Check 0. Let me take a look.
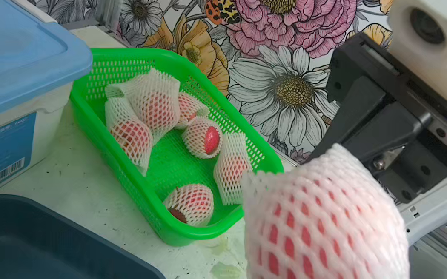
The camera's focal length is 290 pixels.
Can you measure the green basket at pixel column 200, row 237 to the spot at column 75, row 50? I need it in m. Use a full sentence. In the real scene, the green basket at pixel column 200, row 237 and the spot at column 75, row 50 are separated by 0.265 meters, point to point.
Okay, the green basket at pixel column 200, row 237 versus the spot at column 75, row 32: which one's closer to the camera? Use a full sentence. Looking at the green basket at pixel column 200, row 237 and the spot at column 75, row 32, what sits nearer the lens is the green basket at pixel column 200, row 237.
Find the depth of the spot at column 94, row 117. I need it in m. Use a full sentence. In camera coordinates, the spot at column 94, row 117 has a depth of 0.451 meters.
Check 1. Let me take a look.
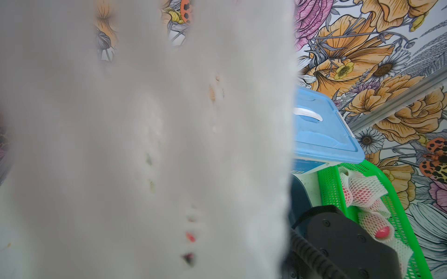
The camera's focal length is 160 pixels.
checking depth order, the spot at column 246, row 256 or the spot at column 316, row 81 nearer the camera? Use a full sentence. Of the two, the spot at column 246, row 256 and the spot at column 316, row 81, the one nearest the camera is the spot at column 246, row 256.
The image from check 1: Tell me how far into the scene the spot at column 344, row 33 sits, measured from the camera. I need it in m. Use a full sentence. The spot at column 344, row 33 lies at roughly 0.458 meters from the camera.
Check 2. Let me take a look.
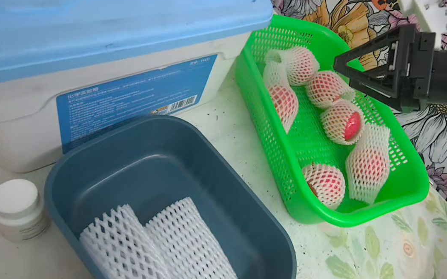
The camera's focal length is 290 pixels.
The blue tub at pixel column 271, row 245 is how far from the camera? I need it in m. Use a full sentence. From the lens, the blue tub at pixel column 271, row 245 is about 0.337 meters away.
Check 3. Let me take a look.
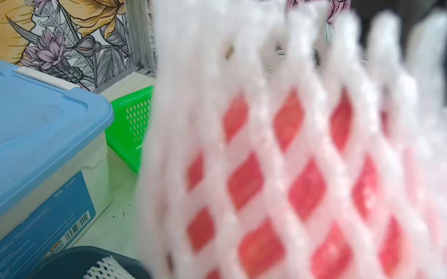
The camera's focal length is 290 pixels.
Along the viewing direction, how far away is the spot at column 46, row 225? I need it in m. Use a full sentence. The estimated depth of the spot at column 46, row 225 from the camera is 0.409 meters.
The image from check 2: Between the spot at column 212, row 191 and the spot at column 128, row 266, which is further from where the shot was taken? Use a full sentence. Of the two, the spot at column 128, row 266 and the spot at column 212, row 191, the farther is the spot at column 212, row 191.
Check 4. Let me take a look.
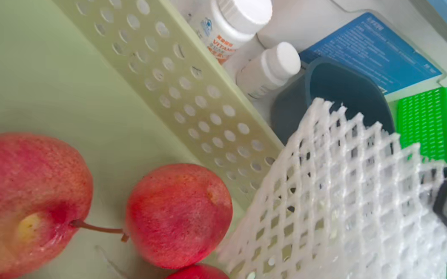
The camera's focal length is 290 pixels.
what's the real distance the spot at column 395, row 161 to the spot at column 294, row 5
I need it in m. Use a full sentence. A straight line from the spot at column 395, row 161 to the spot at column 294, row 5 would be 0.198 meters long.
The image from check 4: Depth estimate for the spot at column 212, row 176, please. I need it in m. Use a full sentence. The camera sees the spot at column 212, row 176 at a depth of 0.197 meters.
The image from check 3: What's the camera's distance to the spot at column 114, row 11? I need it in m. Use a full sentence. Along the camera's viewing axis, the spot at column 114, row 11 is 0.782 meters out.
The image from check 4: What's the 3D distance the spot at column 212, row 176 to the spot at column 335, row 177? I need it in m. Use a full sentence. The direct distance between the spot at column 212, row 176 and the spot at column 335, row 177 works out to 0.094 meters.
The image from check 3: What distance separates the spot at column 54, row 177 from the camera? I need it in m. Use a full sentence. Seen from the camera, the spot at column 54, row 177 lies at a depth of 0.388 meters.
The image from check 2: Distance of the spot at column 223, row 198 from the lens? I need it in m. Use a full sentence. The spot at column 223, row 198 is at a depth of 0.379 meters.
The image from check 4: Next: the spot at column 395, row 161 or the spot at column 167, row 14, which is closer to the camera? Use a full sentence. From the camera's viewpoint, the closer of the spot at column 395, row 161 and the spot at column 167, row 14 is the spot at column 395, row 161.
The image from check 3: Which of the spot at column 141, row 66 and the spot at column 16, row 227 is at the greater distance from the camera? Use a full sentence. Looking at the spot at column 141, row 66 and the spot at column 16, row 227, the one further back is the spot at column 141, row 66.
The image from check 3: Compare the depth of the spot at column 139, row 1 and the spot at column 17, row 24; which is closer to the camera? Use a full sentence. Looking at the spot at column 139, row 1 and the spot at column 17, row 24, the camera sits closer to the spot at column 17, row 24.
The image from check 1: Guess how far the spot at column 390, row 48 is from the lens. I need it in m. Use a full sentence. The z-distance from the camera to the spot at column 390, row 48 is 0.501 meters.
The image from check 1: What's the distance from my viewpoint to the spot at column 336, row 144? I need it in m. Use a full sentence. The distance between the lens and the spot at column 336, row 144 is 0.411 meters.
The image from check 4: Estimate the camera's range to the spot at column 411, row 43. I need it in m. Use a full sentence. The spot at column 411, row 43 has a depth from the camera of 0.277 meters.
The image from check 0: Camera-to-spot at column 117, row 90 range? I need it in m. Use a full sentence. In camera coordinates, the spot at column 117, row 90 has a depth of 0.557 meters.
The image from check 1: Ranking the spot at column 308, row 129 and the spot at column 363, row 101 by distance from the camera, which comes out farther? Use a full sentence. Looking at the spot at column 308, row 129 and the spot at column 363, row 101, the one further back is the spot at column 363, row 101.
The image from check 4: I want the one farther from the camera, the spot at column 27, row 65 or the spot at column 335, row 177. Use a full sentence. Of the spot at column 27, row 65 and the spot at column 335, row 177, the more distant from the viewpoint is the spot at column 27, row 65.
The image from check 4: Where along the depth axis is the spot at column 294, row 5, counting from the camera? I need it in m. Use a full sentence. From the lens, the spot at column 294, row 5 is about 0.265 meters away.
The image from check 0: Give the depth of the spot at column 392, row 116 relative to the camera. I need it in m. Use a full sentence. The picture puts the spot at column 392, row 116 at a depth of 0.147 meters.
